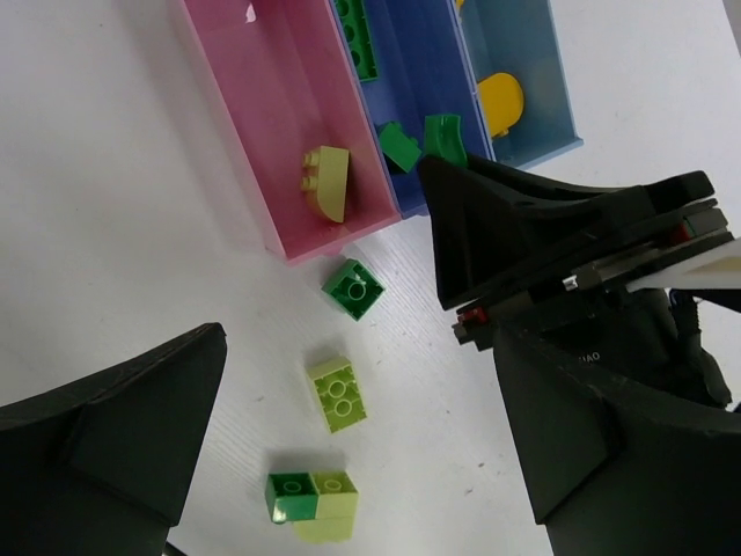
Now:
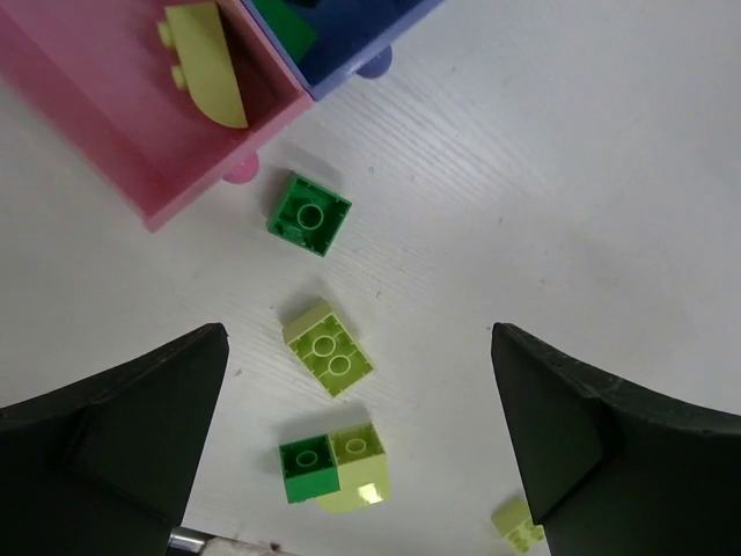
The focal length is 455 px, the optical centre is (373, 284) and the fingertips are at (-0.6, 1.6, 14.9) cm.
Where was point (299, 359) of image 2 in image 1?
[316, 394]
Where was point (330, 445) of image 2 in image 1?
[312, 480]
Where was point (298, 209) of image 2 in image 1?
[349, 284]
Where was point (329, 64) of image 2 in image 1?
[416, 201]
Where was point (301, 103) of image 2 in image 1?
[394, 218]
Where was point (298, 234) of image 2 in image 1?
[345, 301]
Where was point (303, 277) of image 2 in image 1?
[332, 335]
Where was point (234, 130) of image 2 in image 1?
[334, 222]
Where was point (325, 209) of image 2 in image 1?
[368, 288]
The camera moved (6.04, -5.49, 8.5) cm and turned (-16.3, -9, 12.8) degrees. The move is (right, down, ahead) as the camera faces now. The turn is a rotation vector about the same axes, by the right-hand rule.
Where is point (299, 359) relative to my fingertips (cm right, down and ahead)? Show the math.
Match in image 1: (316, 394)
Lens distortion: small
With the camera's turn undone = (316, 394) rotated by (16.3, 9, -12.8) degrees = (399, 265)
Shift in x = 399 − 299 = 100 px
Pixels from centre = 399 − 373 = 26 px
Depth = (focal length × move right − pixels from centre × move ahead) / shift = (455 × 6.04 − 26 × 8.5) / 100 = (2748.2 − 221) / 100 = 2527.2 / 100 = 25.3 cm
Right of the camera = (x − centre x) × depth / focal length = (299 − 373) × 25.3 / 455 = -4.1 cm
Down from the camera = (y − centre y) × depth / focal length = (359 − 284) × 25.3 / 455 = 4.2 cm
From the fingertips = (right, down, depth) − fingertips = (-4.1, 4.2, 25.3) − (-0.6, 1.6, 14.9) = (-3.5, 2.6, 10.4) cm
Is that point where the fingertips would close? no
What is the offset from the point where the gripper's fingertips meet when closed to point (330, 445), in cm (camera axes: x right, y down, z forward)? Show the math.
Match in image 1: (312, 480)
Lens distortion: small
With the camera's turn undone = (312, 480) rotated by (16.3, 9, -12.8) degrees = (413, 341)
Shift in y = 341 − 445 = -104 px
Pixels from centre = 341 − 284 = 57 px
Depth = (focal length × move down − pixels from centre × move ahead) / shift = (455 × (-5.49) − 57 × 8.5) / (-104) = (-2497.95 − 484.5) / (-104) = -2982.45 / (-104) = 28.7 cm
Right of the camera = (x − centre x) × depth / focal length = (330 − 373) × 28.7 / 455 = -2.7 cm
Down from the camera = (y − centre y) × depth / focal length = (445 − 284) × 28.7 / 455 = 10.2 cm
From the fingertips = (right, down, depth) − fingertips = (-2.7, 10.2, 28.7) − (-0.6, 1.6, 14.9) = (-2.1, 8.6, 13.8) cm
Is that point where the fingertips would close? no
